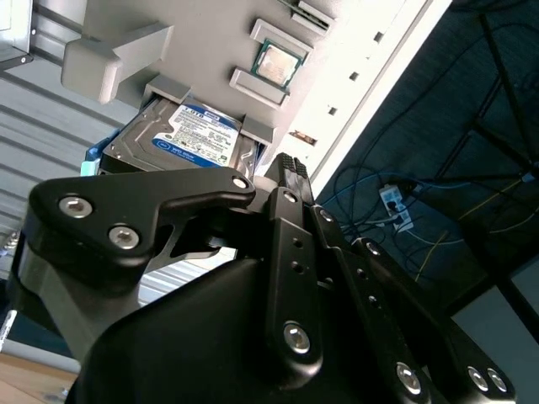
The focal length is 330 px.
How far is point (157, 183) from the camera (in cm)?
9.4
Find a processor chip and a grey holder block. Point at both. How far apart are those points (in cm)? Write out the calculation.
Processor chip: at (275, 65), depth ≈ 31.1 cm
Grey holder block: at (272, 96), depth ≈ 32.8 cm
Offset in the image plane ≈ 2.4 cm
Depth offset = 32.8 - 31.1 = 1.7 cm
Distance = √(offset in the image plane² + depth offset²) = √(2.4² + 1.7²) = 2.9 cm
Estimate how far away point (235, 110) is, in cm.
34.6
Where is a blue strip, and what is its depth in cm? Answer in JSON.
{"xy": [160, 143], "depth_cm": 24.7}
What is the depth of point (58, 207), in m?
0.07
